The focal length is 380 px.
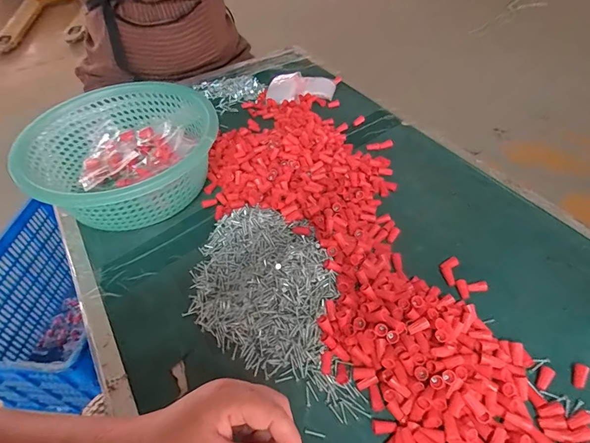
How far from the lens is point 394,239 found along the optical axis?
505 millimetres

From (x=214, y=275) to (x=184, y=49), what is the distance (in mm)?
660

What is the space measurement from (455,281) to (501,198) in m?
0.18

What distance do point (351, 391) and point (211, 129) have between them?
374mm

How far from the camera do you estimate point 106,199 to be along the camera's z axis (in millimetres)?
456

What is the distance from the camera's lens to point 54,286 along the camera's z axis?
1405 mm

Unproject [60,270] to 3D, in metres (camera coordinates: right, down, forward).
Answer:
(-0.891, 0.185, 1.433)

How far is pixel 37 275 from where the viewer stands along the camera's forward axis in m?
1.33

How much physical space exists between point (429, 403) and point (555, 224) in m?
0.33

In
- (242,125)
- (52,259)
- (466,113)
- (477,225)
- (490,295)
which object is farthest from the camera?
(466,113)

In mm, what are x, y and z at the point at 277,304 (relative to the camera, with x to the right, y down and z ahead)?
(-19, 92, 420)

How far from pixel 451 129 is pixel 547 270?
1.96 meters

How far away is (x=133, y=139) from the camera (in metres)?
0.64

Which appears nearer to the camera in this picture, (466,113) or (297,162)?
(297,162)

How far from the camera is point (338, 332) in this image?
1.317 ft

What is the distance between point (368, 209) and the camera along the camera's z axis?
534mm

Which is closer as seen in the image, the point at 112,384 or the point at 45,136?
the point at 112,384

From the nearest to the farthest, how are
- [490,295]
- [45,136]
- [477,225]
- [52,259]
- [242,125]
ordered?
[490,295] → [477,225] → [45,136] → [242,125] → [52,259]

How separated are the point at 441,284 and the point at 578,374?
0.500 ft

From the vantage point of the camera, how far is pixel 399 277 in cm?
45.7

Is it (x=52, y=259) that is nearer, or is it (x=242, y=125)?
(x=242, y=125)

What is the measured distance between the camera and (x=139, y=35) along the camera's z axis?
2.802ft

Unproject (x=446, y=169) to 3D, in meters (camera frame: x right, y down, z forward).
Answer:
(0.241, -0.083, 0.600)
